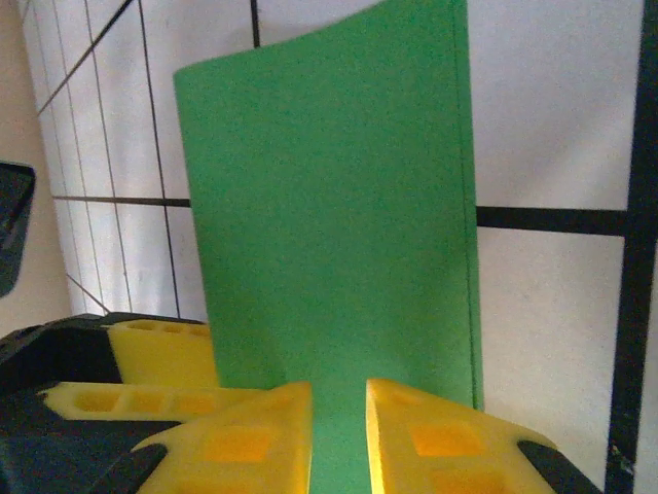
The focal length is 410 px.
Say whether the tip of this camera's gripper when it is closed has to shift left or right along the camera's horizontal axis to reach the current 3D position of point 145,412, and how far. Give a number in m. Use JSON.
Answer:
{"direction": "left", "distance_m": 0.047}

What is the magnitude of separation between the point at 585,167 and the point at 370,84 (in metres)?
0.049

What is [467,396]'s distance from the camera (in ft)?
0.285

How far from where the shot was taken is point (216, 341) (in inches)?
5.52

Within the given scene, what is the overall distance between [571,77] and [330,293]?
0.073 meters

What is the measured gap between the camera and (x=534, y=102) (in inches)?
2.66

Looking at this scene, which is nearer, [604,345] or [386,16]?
[604,345]

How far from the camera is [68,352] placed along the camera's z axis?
5.77 inches

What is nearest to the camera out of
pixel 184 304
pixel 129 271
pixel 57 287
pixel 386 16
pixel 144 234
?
pixel 386 16

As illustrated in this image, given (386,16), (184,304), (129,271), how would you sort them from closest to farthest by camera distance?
(386,16) → (184,304) → (129,271)

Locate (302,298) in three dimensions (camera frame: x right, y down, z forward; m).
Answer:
(-0.007, 0.014, 0.118)

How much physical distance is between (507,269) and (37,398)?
4.49 inches

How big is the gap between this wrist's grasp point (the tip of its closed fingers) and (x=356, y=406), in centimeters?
2.2

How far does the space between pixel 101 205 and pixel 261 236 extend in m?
0.252

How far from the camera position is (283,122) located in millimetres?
111

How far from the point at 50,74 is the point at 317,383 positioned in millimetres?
433

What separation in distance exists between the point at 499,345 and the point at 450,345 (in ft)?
0.036

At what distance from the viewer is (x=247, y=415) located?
73 mm

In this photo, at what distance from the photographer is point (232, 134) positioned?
0.396 ft

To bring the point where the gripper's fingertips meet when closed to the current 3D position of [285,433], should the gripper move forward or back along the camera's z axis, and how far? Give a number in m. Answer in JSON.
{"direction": "back", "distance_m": 0.026}

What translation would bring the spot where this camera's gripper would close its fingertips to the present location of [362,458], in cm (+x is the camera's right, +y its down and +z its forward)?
(0.8, 2.5, 2.3)

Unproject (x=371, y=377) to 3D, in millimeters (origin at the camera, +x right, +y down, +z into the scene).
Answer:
(11, 33, 107)

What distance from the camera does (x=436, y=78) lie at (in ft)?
0.263

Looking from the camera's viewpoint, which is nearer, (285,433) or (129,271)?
(285,433)

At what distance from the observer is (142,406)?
101 millimetres

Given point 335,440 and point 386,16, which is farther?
point 335,440

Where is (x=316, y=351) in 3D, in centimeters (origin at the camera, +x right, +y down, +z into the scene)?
(-0.4, 2.9, 11.9)
